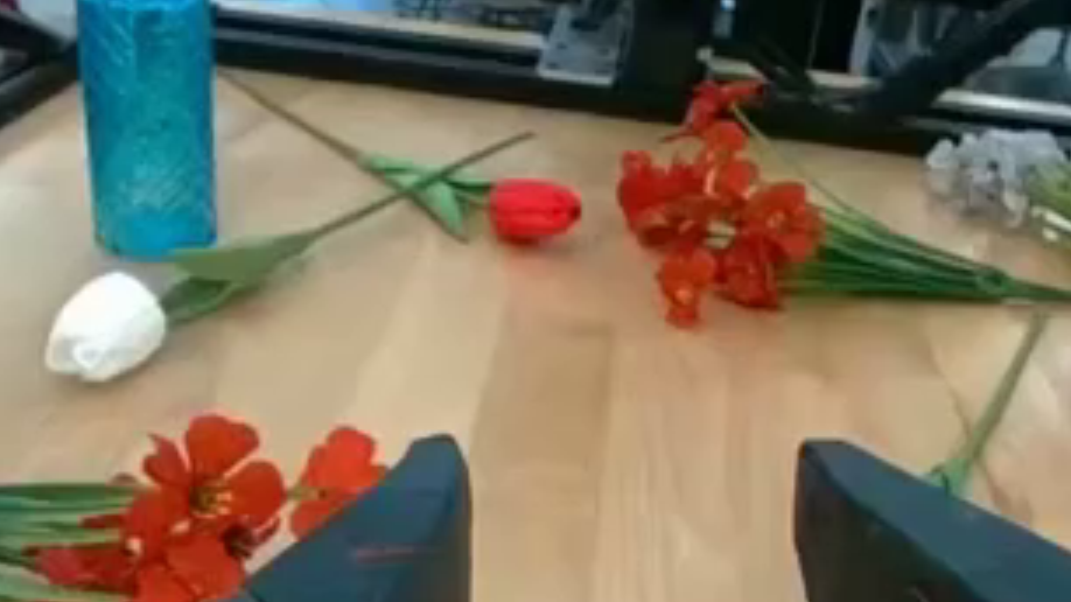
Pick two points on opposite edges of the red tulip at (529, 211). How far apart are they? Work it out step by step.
Real size ≈ 4.3 cm
Edges: (491, 211), (579, 211)
Size in pixels = 579 - 491 = 88 px
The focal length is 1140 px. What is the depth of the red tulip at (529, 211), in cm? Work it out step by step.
Depth = focal length · real size / size in pixels = 1140 · 4.3 / 88 = 55.7 cm
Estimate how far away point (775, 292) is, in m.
0.529
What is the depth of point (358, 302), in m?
0.497
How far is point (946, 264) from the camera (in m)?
0.554
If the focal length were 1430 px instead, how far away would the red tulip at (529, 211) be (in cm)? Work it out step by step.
Depth = focal length · real size / size in pixels = 1430 · 4.3 / 88 = 69.9 cm
